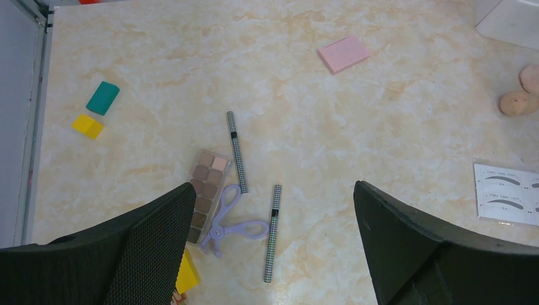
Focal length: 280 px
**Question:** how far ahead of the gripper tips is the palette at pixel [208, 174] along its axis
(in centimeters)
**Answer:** 15.2 centimeters

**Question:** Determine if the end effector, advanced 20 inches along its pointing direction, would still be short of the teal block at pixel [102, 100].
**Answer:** Nope

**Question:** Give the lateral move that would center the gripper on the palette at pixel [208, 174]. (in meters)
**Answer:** 0.095 meters left

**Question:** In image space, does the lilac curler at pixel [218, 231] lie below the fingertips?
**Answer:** Yep

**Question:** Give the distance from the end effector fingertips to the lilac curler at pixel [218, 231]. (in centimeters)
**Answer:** 24.6 centimeters

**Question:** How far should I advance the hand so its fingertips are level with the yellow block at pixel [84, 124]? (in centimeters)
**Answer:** 20.2 centimeters

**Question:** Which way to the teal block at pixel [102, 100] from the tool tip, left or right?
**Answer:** Left

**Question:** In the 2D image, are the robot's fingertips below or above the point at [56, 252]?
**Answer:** Above

